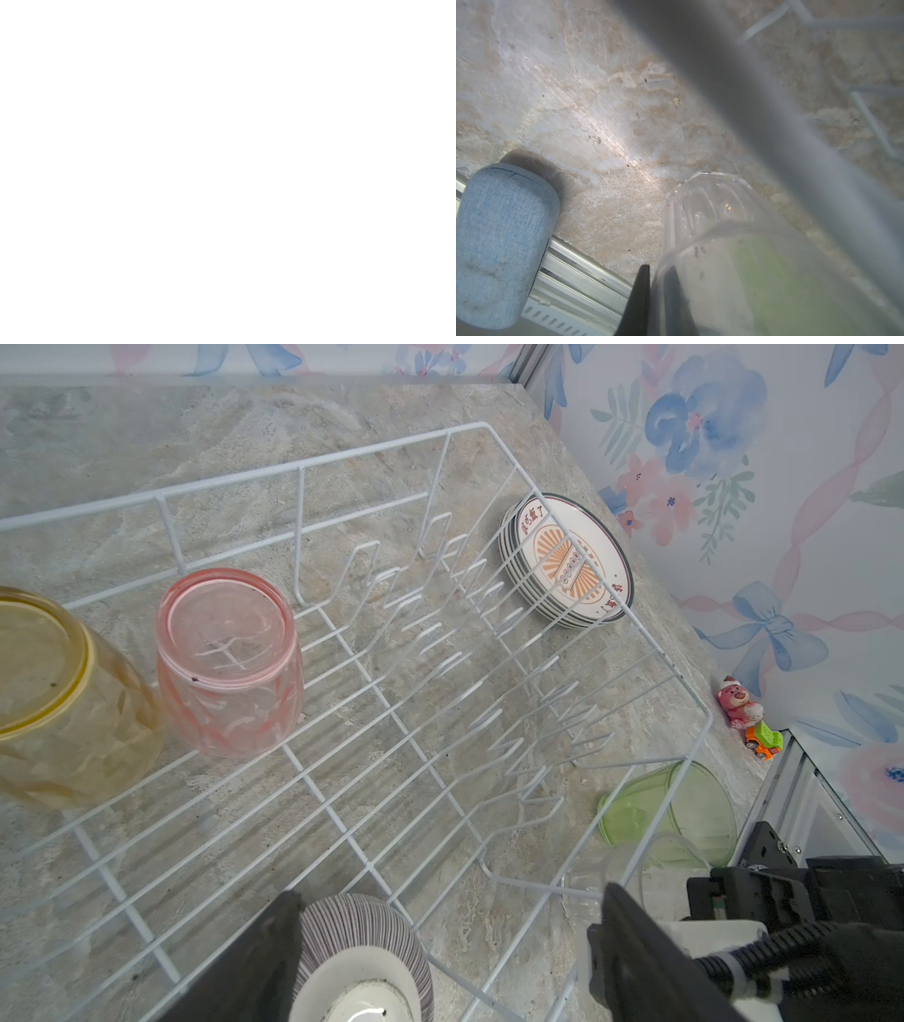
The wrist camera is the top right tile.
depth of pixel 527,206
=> 11.2 cm
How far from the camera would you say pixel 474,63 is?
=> 9.8 cm
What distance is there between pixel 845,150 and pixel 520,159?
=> 23.7 cm
